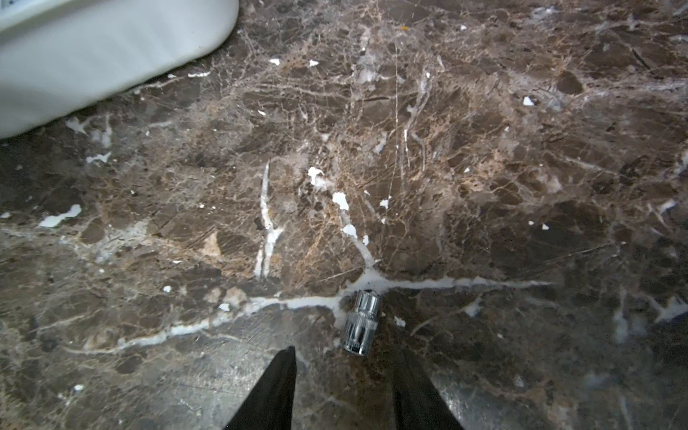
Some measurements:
[request] From the wrist cam's point of view, where is the white storage box at x=80, y=49 relative to the gripper's aim, horizontally and vertically?
[1] right: 153mm; up: 108mm
[2] right: 153mm; down: 108mm
[3] left: 153mm; up: 108mm
[4] left: 153mm; down: 108mm
[reply] 3
[request] I'd like the distance from the camera to the white storage box at x=80, y=49.
[1] 141mm
[2] 232mm
[reply] 1
